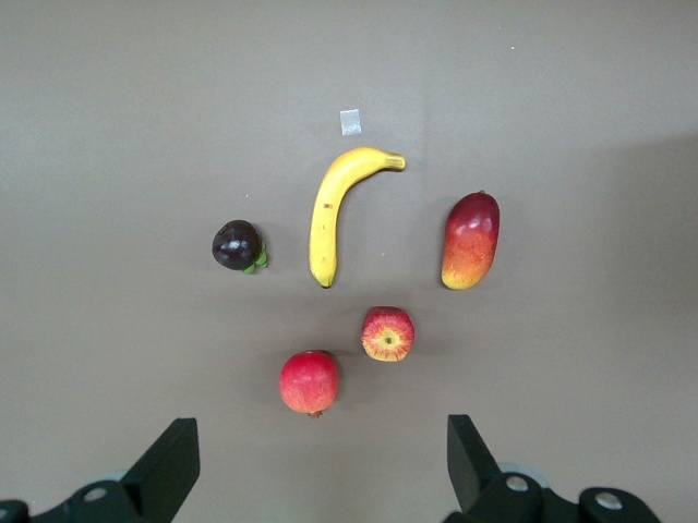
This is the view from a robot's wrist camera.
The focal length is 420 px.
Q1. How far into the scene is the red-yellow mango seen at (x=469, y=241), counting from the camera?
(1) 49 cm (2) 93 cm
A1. 1

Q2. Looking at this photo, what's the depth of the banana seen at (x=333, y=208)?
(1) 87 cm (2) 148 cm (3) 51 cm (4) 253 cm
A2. 3

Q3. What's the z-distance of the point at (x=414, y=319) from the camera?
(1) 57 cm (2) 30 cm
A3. 1

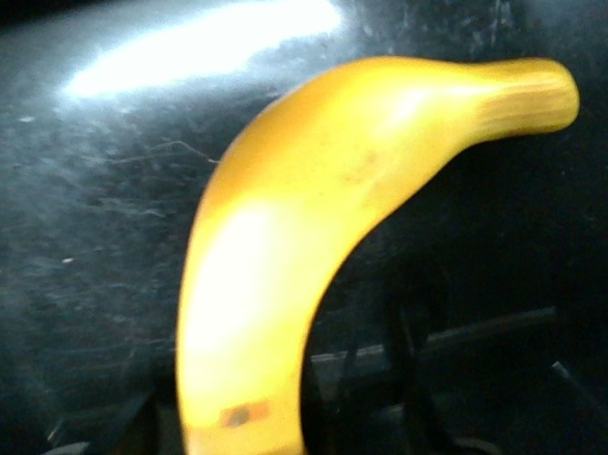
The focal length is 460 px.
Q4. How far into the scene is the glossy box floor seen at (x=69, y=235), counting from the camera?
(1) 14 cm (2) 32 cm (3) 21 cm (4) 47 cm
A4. 1

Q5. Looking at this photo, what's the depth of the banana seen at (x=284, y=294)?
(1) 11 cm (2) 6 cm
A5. 1

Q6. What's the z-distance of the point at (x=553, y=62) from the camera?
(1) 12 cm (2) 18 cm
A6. 1

